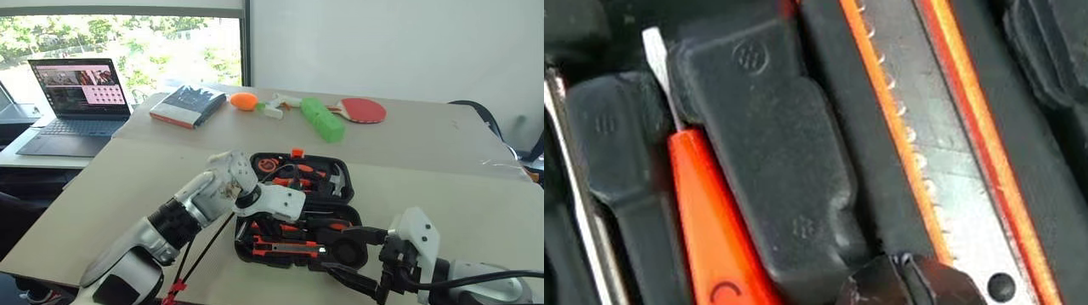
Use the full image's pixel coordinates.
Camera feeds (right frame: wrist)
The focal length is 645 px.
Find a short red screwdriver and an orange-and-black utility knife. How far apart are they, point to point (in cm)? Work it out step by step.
Short red screwdriver: pixel (720, 302), depth: about 10.9 cm
Orange-and-black utility knife: pixel (979, 177), depth: about 10.6 cm
Gap in the image plane: about 4.8 cm
Depth gap = 10.9 - 10.6 = 0.3 cm
Total distance = sqrt(gap in the image plane^2 + depth gap^2) = sqrt(4.8^2 + 0.3^2) = 4.8 cm
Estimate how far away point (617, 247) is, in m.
0.114
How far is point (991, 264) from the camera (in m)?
0.106
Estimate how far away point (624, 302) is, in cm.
11.3
